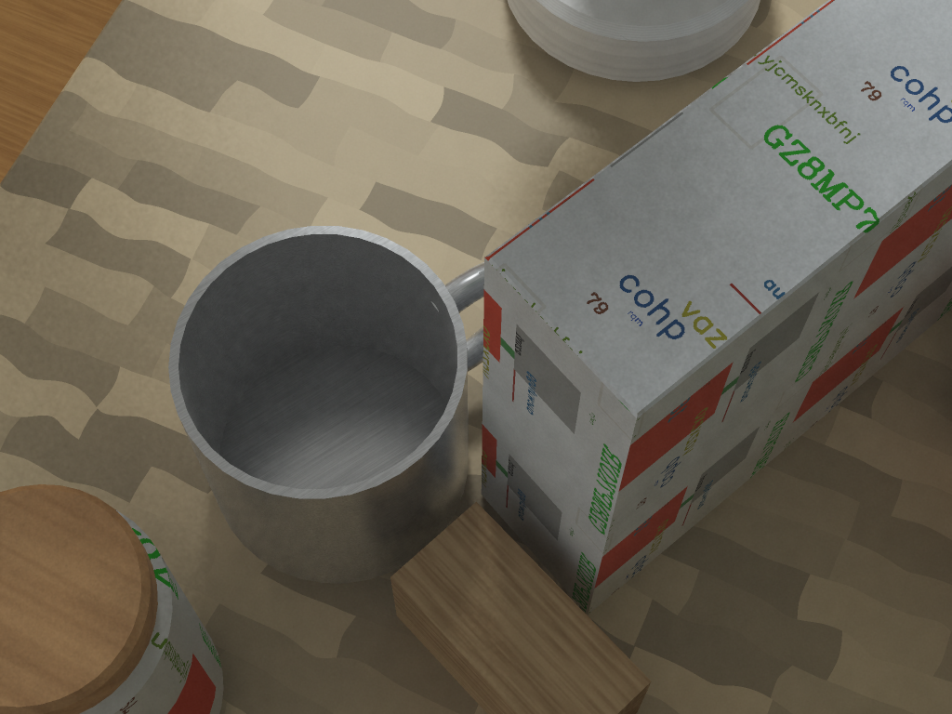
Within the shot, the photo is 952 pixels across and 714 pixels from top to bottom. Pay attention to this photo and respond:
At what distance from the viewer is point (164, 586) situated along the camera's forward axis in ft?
1.46

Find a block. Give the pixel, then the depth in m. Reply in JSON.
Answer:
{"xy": [510, 627], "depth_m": 0.501}

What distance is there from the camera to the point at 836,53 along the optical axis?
1.395 ft

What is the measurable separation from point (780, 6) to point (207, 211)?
24.2 cm

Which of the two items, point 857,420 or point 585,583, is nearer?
point 585,583

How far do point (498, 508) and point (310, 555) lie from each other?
0.07 m

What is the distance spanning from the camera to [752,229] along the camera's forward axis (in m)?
0.40

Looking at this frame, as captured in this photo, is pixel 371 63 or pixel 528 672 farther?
pixel 371 63

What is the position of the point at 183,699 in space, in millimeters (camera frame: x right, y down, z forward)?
(-86, 101, 478)

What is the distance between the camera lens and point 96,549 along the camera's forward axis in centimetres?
43.0

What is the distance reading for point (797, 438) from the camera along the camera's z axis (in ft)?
1.89

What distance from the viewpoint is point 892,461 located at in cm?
57.3

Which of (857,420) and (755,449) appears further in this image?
(857,420)

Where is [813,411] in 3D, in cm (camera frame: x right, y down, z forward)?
(11.6, 1.9, 55.6)

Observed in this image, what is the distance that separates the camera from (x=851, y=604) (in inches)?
21.74

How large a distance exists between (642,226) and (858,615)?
0.21m

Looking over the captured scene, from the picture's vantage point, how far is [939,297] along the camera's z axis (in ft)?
1.83
